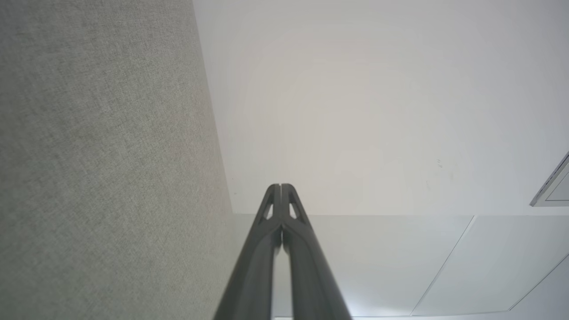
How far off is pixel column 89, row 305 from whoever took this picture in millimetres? The camera sees pixel column 89, row 305 at a depth of 142 millimetres.
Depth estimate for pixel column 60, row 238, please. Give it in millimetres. The depth of pixel column 60, row 238 is 124 millimetres.
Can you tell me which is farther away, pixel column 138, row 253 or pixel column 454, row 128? Between pixel column 138, row 253 and pixel column 454, row 128, the more distant from the lens is pixel column 454, row 128.
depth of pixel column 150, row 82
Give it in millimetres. The camera sees pixel column 150, row 82 at a depth of 208 millimetres.
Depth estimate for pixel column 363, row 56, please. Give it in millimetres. As far as I can tell, pixel column 363, row 56 is 511 millimetres from the camera.
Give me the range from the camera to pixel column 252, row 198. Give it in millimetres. Relative to the camera, pixel column 252, row 198 sits at a depth of 770 millimetres.
